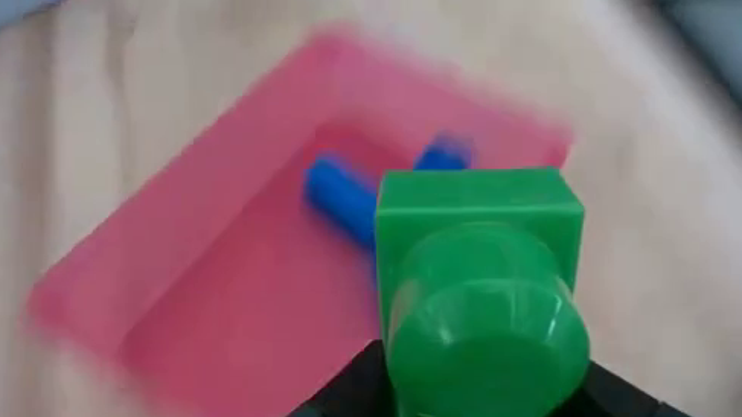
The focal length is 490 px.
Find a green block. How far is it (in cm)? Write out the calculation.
Pixel: (479, 229)
Edges: (388, 360), (587, 353)
Size in the image = √((587 - 388)² + (360 - 353)²) = 199 px
Actual size ≈ 2.9 cm
Distance = focal length × actual size / size in the image = 490 × 2.9 / 199 = 7.1 cm
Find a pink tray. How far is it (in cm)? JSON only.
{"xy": [211, 292], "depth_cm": 29.6}
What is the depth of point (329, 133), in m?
0.364
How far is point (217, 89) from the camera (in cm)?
37.8
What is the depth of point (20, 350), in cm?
27.0
